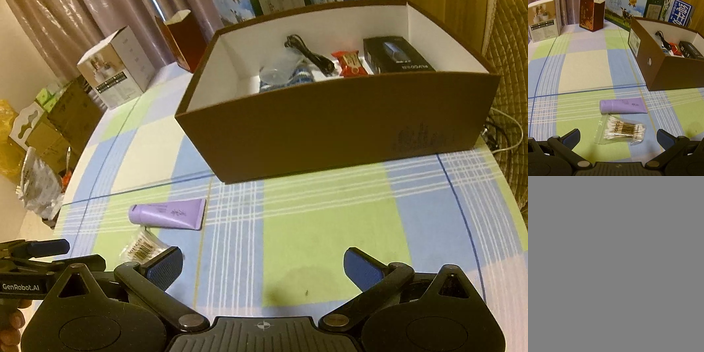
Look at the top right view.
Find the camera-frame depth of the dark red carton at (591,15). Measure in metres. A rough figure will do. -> Around 0.39 metres.
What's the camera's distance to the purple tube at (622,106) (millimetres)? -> Somewhere near 261 millimetres.
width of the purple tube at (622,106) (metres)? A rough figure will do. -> Just about 0.03 metres.
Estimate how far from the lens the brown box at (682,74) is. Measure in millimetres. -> It's roughly 274 millimetres from the lens.
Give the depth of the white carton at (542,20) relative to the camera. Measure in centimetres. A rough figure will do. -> About 33 centimetres from the camera.
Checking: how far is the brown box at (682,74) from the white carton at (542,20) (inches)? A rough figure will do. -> They're about 22 inches apart.
